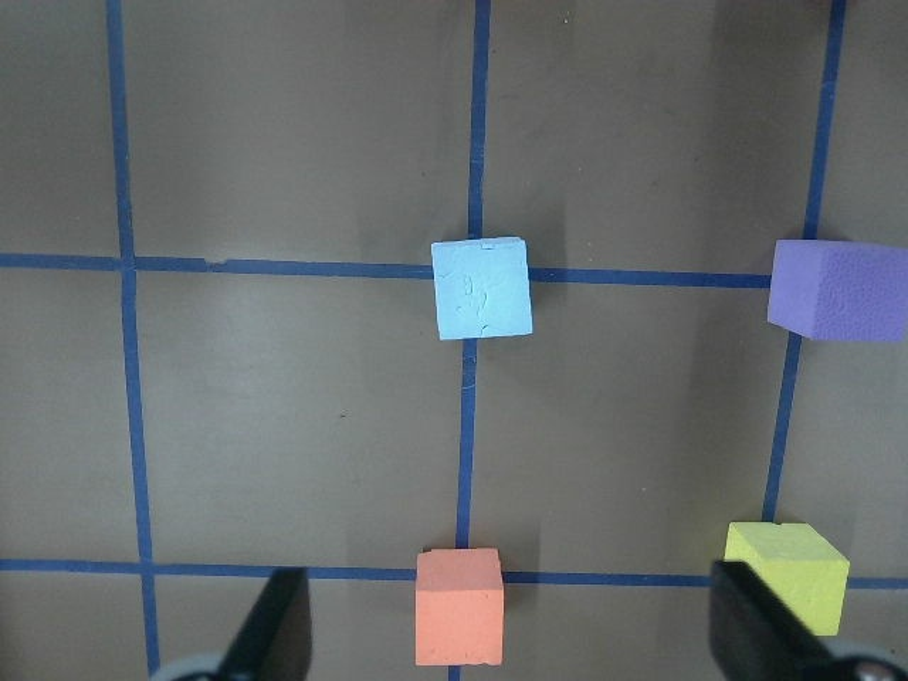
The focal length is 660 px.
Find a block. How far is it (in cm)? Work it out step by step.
Pixel: (458, 580)
Endpoints: (416, 607), (502, 607)
Size in the image = 502 - 416 = 86 px
Physical size ≈ 6.0 cm
Distance = focal length * physical size / size in the image = 660 * 6.0 / 86 = 46.0 cm
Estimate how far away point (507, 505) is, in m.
0.51
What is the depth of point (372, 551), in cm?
51.4
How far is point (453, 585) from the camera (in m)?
0.47
